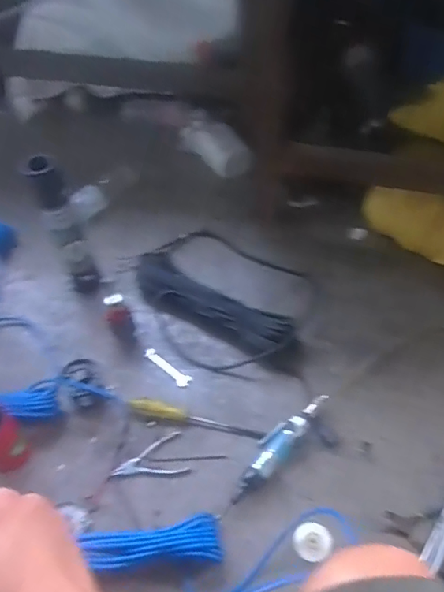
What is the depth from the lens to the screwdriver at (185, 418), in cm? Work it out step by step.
Edges: (125, 403), (264, 433)
Physical size across the line of sight ~ 26.0 cm
Size in pixels = sqrt((264 - 125)**2 + (433 - 403)**2) = 142 px
Focal length ~ 500 px
Depth = focal length * physical size / size in pixels = 500 * 26.0 / 142 = 91.5 cm
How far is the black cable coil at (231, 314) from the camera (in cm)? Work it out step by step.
Edges: (135, 268), (300, 342)
Physical size across the line of sight ~ 38.4 cm
Size in pixels = sqrt((300 - 135)**2 + (342 - 268)**2) = 181 px
Depth = focal length * physical size / size in pixels = 500 * 38.4 / 181 = 106.1 cm
